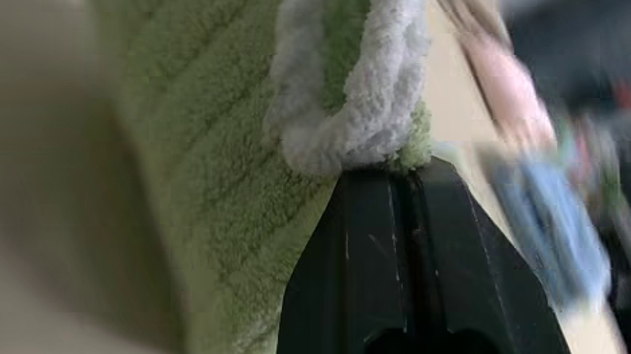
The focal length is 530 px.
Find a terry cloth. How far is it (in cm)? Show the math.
Location: (555, 236)
Edge pixels: (521, 160), (585, 302)
Size in the image = √((585 - 521)² + (302 - 160)²) = 156 px
Actual size ≈ 13.8 cm
Depth = focal length · actual size / size in the image = 530 · 13.8 / 156 = 46.9 cm
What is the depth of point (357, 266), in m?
0.064
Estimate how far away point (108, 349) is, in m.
0.124
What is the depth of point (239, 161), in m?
0.106
